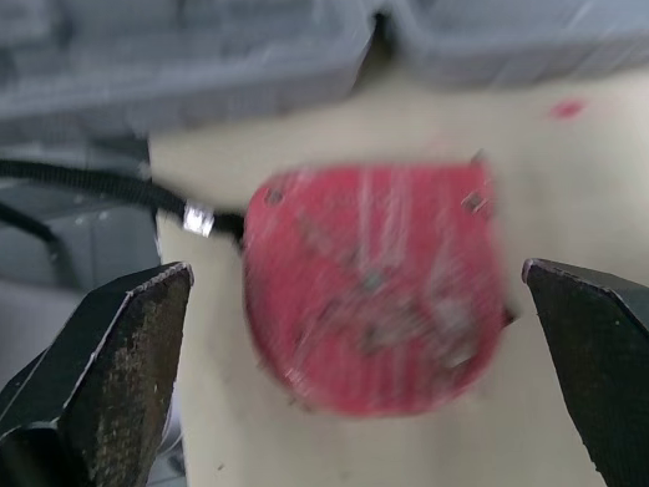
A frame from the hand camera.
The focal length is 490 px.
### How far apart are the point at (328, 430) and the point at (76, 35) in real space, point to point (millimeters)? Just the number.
123

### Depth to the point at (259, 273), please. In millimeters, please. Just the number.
104

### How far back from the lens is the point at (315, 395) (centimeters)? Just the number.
9.4

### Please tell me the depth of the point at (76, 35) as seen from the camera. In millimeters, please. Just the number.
133

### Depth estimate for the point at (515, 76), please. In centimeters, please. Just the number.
13.9

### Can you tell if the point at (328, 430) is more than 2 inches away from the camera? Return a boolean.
True

